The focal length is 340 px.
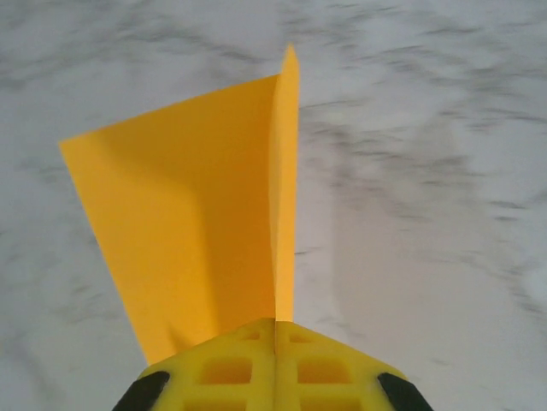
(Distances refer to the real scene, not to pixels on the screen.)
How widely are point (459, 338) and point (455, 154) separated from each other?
89mm

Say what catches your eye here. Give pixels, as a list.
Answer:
- plane [197,231]

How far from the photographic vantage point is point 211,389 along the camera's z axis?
0.191 ft

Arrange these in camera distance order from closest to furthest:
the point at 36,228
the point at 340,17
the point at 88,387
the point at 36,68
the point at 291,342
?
the point at 291,342
the point at 340,17
the point at 88,387
the point at 36,228
the point at 36,68

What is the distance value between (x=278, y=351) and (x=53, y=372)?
0.973 ft

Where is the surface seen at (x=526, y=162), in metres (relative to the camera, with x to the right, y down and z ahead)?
(0.118, -0.021, 0.155)

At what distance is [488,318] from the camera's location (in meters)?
0.155

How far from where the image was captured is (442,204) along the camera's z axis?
0.168 meters

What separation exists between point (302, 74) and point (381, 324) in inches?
6.00

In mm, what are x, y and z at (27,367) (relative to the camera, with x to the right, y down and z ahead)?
(-216, 140, 293)

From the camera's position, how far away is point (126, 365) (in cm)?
24.5

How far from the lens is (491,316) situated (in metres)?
0.154

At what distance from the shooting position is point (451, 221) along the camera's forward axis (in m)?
0.165

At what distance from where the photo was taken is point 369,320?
0.580 feet

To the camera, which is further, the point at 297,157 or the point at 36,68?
the point at 36,68

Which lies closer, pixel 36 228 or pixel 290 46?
pixel 290 46

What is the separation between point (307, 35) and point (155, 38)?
132mm

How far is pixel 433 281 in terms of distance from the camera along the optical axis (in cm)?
16.6
